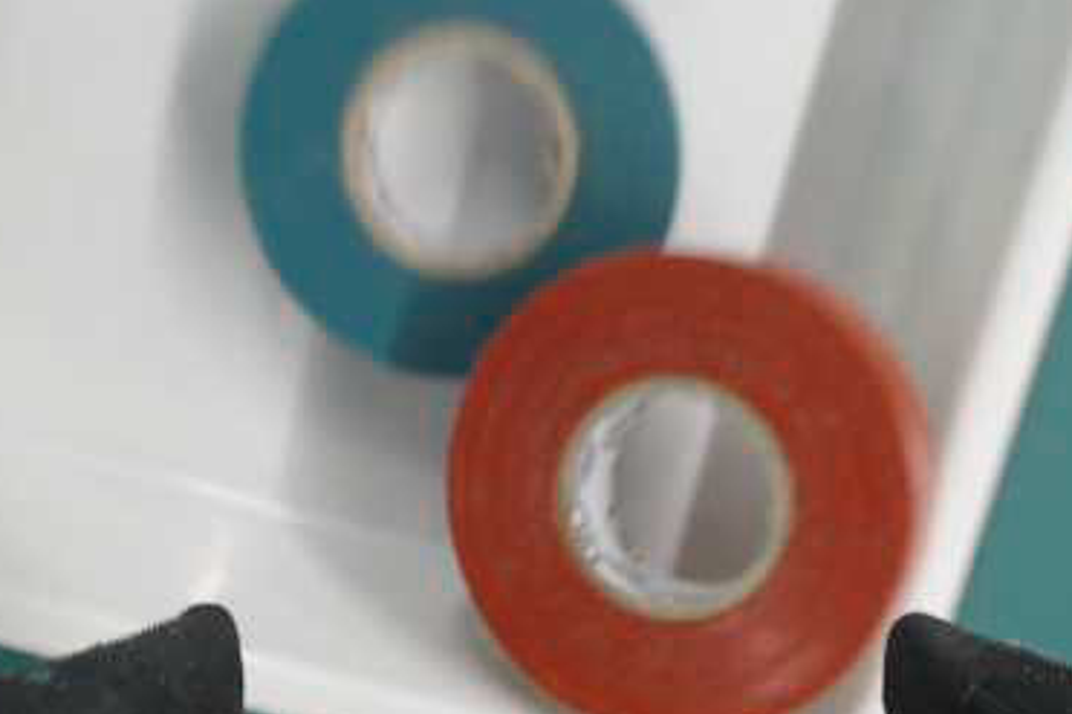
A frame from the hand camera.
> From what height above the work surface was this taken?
It's 31.9 cm up.
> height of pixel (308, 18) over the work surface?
Its height is 2.0 cm.
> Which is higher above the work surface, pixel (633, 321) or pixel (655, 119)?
Pixel (633, 321) is higher.
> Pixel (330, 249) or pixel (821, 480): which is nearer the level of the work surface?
It's pixel (330, 249).
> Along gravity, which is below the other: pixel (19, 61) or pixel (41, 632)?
It's pixel (19, 61).
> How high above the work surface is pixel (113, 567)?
Its height is 1.9 cm.
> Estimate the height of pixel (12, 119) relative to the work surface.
Its height is 0.0 cm.
